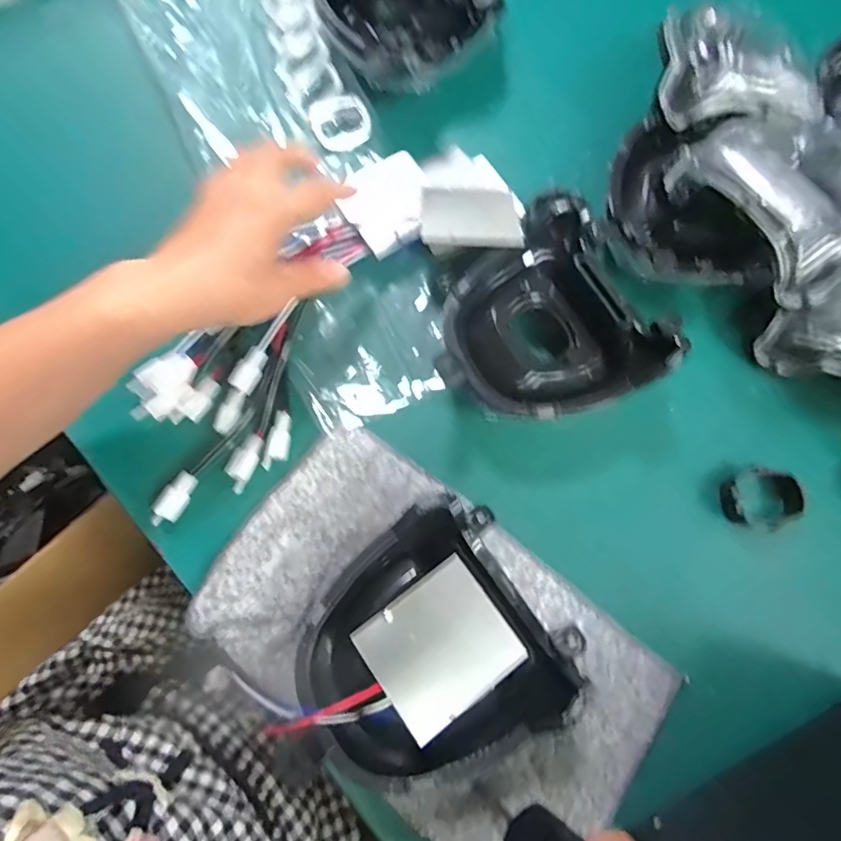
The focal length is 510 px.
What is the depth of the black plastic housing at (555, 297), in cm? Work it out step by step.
Edge pixels: (444, 381), (596, 268)
Physical size ≈ 12.7 cm
Size in pixels = sqrt((596 - 444)^2 + (381 - 268)^2) = 189 px
Depth = focal length * physical size / size in pixels = 510 * 12.7 / 189 = 34.3 cm
